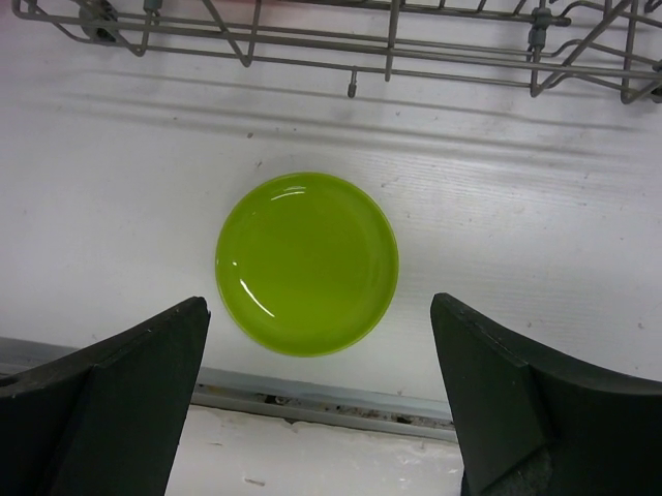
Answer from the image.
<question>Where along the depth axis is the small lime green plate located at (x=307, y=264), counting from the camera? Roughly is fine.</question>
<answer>34 centimeters</answer>
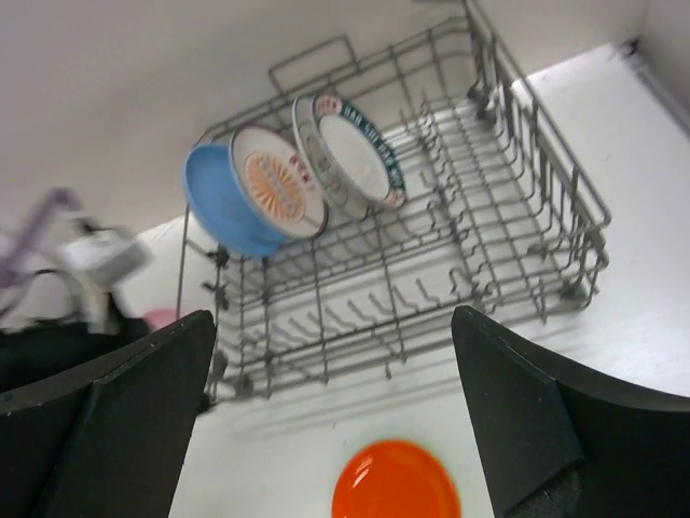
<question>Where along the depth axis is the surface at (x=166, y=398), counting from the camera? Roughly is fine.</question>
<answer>11 centimeters</answer>
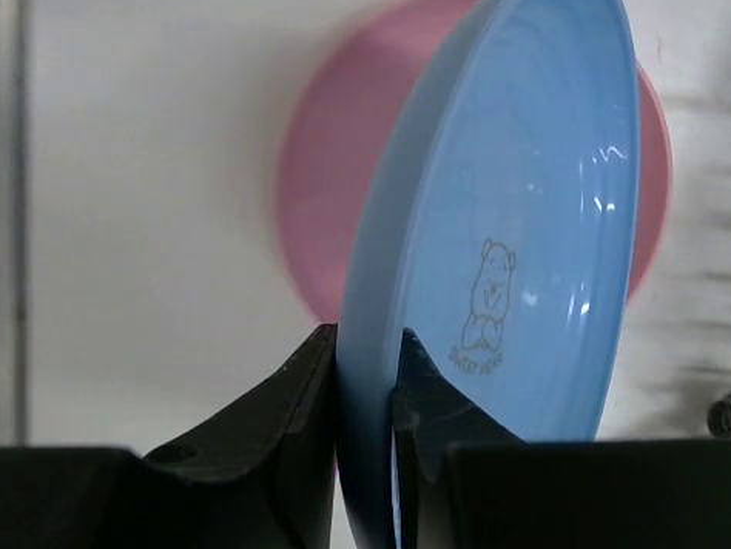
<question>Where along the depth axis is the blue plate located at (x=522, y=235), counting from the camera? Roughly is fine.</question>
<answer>20 centimeters</answer>
